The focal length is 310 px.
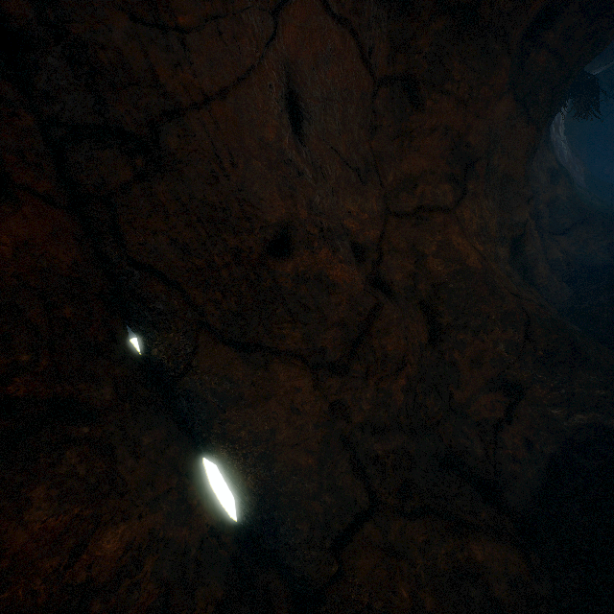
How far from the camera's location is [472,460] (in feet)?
9.64

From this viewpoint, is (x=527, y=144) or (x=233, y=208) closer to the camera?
(x=233, y=208)

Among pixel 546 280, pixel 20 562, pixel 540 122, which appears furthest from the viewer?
pixel 546 280

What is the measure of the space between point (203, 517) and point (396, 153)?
3.85 m

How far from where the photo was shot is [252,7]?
74.7 inches

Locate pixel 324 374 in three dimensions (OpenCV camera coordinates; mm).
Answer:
(133, 506, 2295)

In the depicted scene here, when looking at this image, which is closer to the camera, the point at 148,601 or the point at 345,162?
the point at 148,601

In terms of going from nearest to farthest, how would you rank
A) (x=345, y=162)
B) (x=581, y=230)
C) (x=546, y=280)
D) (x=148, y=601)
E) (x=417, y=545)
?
1. (x=148, y=601)
2. (x=417, y=545)
3. (x=345, y=162)
4. (x=546, y=280)
5. (x=581, y=230)

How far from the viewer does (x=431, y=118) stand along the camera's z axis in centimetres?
358

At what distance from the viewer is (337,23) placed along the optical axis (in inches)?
95.3

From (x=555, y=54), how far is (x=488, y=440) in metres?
5.61

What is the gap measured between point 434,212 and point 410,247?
1.96ft

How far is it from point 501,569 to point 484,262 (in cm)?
312

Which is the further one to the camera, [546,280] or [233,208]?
[546,280]

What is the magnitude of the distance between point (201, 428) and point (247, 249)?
1.27 metres

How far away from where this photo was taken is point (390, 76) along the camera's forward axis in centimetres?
314

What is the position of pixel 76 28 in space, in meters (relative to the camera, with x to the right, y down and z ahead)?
(-1.11, -1.34, 1.48)

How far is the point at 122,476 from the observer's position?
4.98 ft

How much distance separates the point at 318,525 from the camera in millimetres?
2002

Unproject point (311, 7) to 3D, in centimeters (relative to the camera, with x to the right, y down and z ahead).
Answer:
(3, -216, 221)

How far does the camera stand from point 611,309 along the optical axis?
532 centimetres

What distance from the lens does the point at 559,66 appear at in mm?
4723

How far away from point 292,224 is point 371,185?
1.37m
